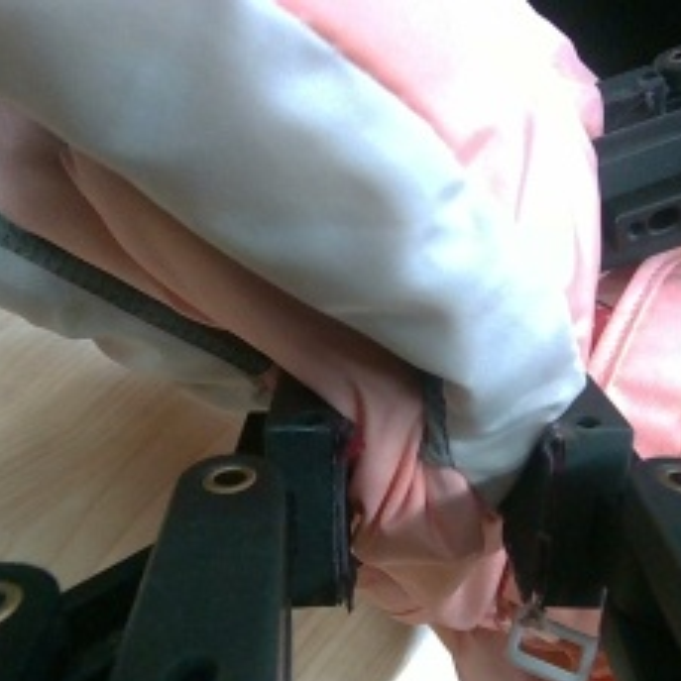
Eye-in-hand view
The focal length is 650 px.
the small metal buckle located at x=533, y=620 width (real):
1 centimetre
